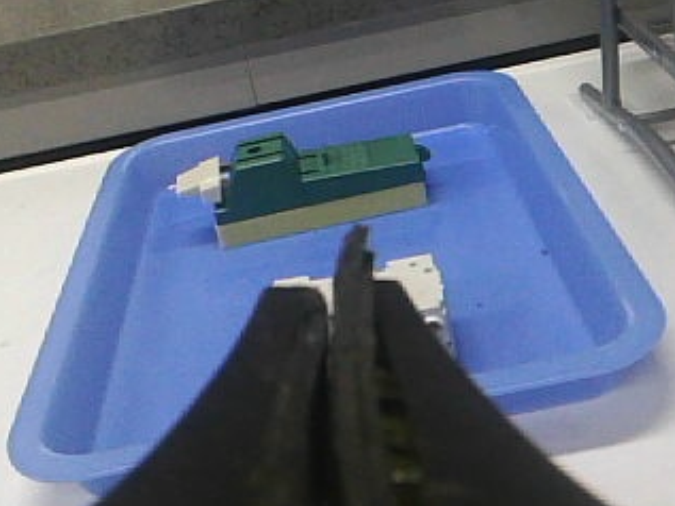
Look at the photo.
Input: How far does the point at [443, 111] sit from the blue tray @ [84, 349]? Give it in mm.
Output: I get 286 mm.
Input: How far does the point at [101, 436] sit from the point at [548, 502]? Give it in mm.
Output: I get 406 mm.
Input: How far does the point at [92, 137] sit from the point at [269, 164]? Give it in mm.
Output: I get 255 mm.
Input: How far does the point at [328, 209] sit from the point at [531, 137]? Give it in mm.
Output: I get 118 mm.
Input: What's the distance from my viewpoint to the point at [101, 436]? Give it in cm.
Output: Around 46.0 cm.
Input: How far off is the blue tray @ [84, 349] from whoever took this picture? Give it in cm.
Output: That's 49.1 cm.
